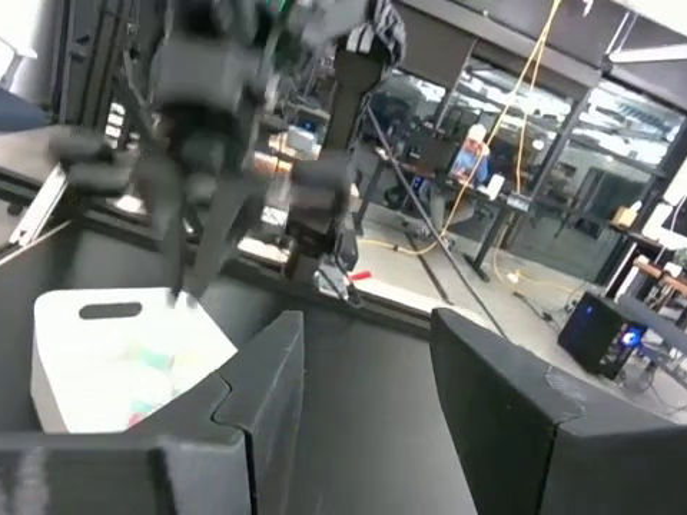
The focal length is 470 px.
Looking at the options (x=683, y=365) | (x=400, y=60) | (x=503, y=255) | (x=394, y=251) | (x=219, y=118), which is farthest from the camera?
(x=503, y=255)

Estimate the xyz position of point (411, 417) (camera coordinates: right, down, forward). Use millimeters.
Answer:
(80, 187, 550)

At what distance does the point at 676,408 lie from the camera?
3000 mm

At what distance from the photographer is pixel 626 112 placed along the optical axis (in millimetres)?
4630

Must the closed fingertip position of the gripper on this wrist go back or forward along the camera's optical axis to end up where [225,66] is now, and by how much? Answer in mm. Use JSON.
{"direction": "forward", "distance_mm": 139}

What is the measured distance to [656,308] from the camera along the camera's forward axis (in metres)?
3.442

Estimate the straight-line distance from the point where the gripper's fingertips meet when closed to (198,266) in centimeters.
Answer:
18.3

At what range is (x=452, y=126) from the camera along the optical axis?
4427mm

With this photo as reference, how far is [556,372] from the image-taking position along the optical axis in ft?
0.242

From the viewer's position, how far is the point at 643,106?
4.615 meters

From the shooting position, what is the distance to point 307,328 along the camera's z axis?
0.651 metres

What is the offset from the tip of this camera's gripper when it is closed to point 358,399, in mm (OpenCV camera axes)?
(9, 147, 431)

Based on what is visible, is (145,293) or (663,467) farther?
(145,293)

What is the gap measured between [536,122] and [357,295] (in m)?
4.338

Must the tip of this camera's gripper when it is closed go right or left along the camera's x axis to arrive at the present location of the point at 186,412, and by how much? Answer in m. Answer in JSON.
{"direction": "left", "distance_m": 0.029}

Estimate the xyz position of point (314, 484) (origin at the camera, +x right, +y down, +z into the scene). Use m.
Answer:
(-0.026, 0.196, 0.403)

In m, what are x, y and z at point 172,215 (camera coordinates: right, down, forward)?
(-0.101, -0.025, 0.270)

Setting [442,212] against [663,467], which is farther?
[442,212]

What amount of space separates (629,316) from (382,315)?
2.980 metres

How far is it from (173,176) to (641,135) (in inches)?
219.24

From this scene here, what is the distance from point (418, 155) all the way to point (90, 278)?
3.727m

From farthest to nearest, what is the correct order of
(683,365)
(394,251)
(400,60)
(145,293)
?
(394,251)
(683,365)
(400,60)
(145,293)

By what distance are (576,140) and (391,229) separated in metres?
2.082

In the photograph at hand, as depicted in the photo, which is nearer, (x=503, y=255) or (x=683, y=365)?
(x=683, y=365)

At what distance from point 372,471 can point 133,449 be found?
17.86 inches

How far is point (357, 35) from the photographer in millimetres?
568

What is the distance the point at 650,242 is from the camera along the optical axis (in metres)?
3.531
